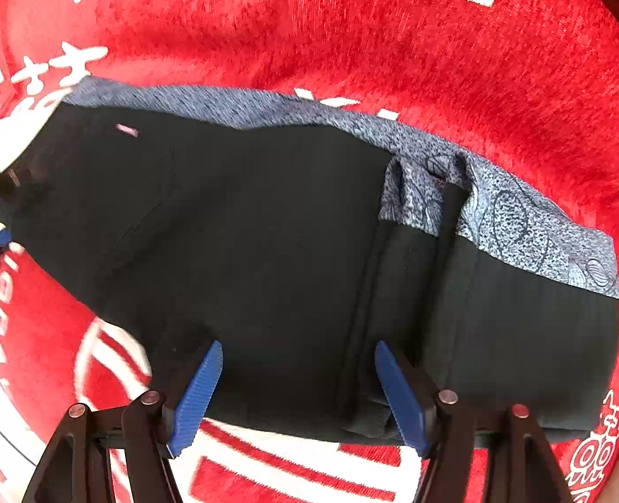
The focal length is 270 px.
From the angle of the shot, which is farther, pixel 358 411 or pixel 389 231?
pixel 389 231

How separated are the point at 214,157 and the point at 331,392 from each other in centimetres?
15.7

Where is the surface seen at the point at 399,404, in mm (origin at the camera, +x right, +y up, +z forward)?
(32, -52, 80)

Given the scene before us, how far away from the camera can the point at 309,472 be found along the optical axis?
4.61 inches

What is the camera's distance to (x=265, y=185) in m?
0.153

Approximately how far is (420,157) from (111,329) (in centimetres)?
23.9

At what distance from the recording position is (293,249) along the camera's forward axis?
14.0 cm

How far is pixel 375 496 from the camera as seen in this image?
0.110 metres

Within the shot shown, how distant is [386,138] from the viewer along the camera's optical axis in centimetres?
15.6

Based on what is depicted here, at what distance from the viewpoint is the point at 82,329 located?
15.8 centimetres

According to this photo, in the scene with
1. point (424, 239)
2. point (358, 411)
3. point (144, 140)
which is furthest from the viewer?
point (144, 140)

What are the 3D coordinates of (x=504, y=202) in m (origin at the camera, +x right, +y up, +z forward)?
(0.111, 0.030, 0.125)

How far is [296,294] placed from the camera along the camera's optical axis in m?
0.134

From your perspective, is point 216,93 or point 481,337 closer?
point 481,337

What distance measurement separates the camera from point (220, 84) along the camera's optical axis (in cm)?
22.6

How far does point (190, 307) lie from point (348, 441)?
0.364 ft

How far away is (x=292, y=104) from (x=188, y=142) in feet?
0.260

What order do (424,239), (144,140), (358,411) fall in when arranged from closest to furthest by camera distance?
(358,411), (424,239), (144,140)

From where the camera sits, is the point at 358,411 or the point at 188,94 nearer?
the point at 358,411

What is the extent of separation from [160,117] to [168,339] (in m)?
0.179

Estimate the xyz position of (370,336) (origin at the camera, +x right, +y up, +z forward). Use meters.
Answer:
(0.029, -0.039, 0.120)

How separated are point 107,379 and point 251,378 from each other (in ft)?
0.416

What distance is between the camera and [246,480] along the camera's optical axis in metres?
0.114
